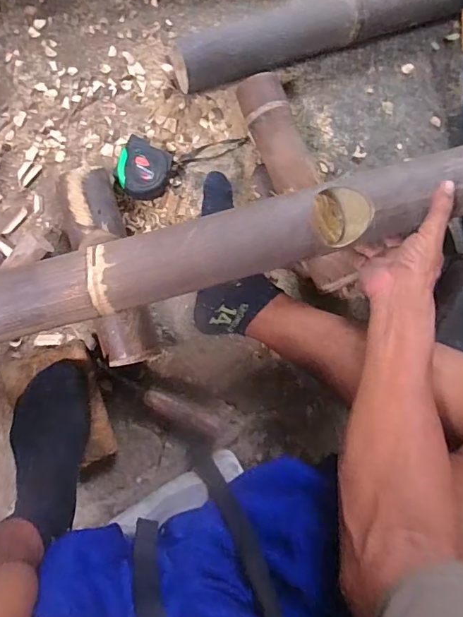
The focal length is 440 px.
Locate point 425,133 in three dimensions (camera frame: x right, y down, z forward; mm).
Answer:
(313, -290, 728)

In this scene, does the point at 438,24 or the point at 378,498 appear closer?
the point at 378,498

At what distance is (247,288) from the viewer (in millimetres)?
600

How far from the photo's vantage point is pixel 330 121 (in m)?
0.697

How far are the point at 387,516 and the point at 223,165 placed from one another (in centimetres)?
50.7

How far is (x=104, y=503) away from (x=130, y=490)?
0.040m

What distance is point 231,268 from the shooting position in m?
0.484

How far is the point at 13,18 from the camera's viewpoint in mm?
593

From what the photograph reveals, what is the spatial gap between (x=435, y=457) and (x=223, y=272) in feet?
0.837

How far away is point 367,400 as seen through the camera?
0.423 meters

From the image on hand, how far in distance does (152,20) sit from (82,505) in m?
0.732

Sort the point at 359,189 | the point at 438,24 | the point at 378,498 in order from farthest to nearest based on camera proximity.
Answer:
the point at 438,24
the point at 359,189
the point at 378,498

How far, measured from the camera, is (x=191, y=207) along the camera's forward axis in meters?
0.665

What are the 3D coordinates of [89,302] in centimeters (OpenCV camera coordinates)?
(-15.6, -0.8, 46.5)

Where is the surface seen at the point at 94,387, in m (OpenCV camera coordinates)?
(-0.188, 0.105, 0.592)

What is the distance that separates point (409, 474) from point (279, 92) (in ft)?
1.665

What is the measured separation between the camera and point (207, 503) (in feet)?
1.808

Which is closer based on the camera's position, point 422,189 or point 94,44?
point 422,189

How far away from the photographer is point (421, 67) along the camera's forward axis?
0.726 meters

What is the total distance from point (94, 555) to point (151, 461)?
0.272 meters

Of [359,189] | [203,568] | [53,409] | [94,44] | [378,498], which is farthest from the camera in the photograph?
[94,44]

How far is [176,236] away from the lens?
468 millimetres
